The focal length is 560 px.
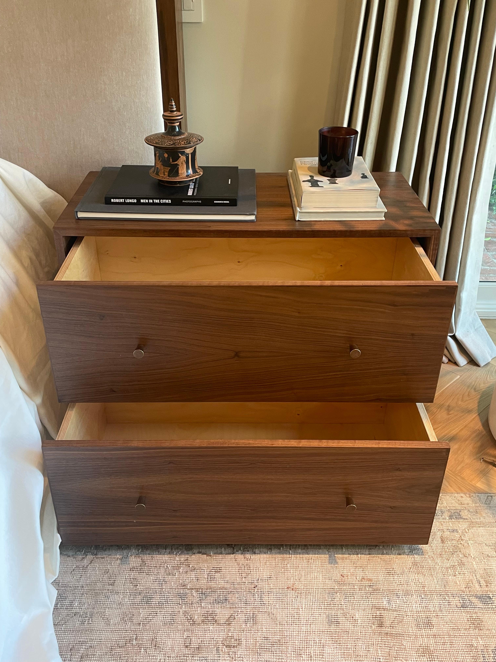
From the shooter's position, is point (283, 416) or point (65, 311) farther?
point (283, 416)

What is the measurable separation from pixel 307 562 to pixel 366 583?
4.5 inches

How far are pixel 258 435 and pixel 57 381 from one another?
514mm

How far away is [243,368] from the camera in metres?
1.01

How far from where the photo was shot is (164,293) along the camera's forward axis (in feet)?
3.00

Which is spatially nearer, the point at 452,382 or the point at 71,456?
the point at 71,456

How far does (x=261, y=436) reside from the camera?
132 cm

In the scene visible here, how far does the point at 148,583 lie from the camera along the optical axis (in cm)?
103

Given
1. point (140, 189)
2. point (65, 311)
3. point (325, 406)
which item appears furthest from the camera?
point (325, 406)

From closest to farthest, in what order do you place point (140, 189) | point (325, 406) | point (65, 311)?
1. point (65, 311)
2. point (140, 189)
3. point (325, 406)

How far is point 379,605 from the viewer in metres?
1.00

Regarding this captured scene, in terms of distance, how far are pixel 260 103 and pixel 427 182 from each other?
1.63 feet

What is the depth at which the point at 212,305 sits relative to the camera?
0.93 meters

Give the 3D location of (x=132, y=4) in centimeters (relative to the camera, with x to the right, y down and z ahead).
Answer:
(-24, -68, 117)

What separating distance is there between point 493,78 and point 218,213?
81 cm

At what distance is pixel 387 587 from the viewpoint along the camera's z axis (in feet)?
3.39

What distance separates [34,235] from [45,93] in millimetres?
322

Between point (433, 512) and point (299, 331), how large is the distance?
16.5 inches

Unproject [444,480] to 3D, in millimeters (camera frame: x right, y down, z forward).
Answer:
(451, 343, 1278)

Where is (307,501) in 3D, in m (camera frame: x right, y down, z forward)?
(0.11, 0.31, 1.01)

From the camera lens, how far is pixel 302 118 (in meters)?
1.54

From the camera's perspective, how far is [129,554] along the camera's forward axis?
1086 millimetres

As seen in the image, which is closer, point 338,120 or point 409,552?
point 409,552
